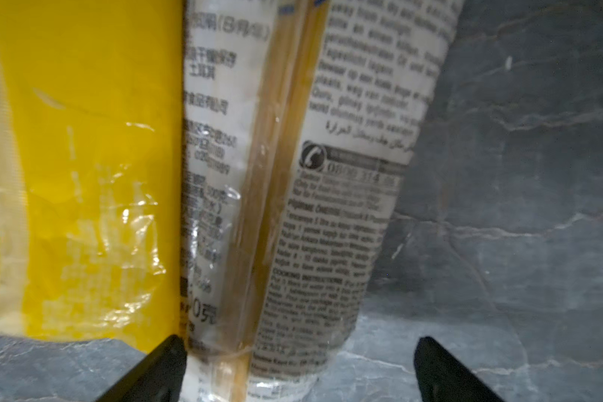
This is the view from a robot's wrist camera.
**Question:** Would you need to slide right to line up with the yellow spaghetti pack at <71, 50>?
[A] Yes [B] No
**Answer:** B

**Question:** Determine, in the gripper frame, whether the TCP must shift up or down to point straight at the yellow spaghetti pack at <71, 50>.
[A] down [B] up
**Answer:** B

